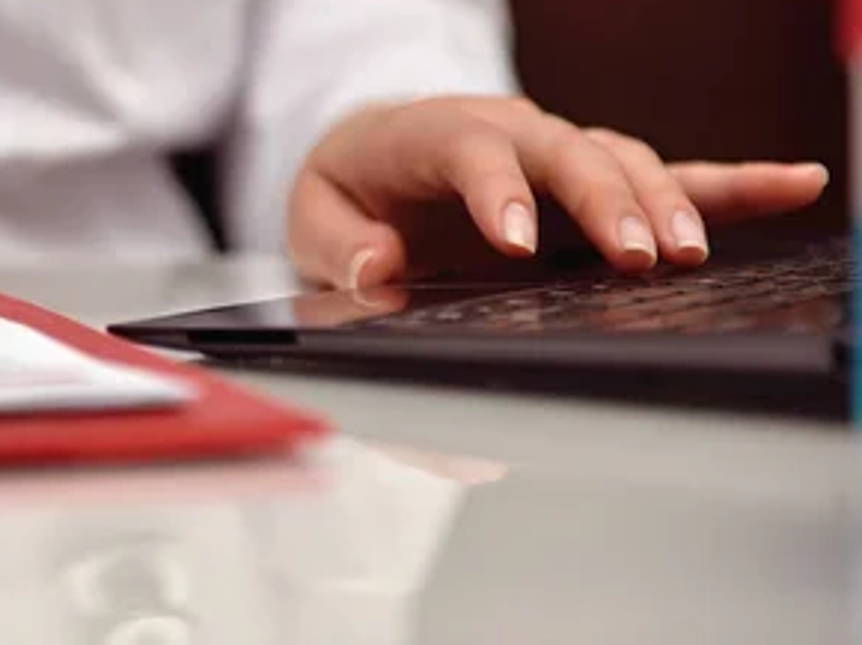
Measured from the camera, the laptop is 65 cm away.
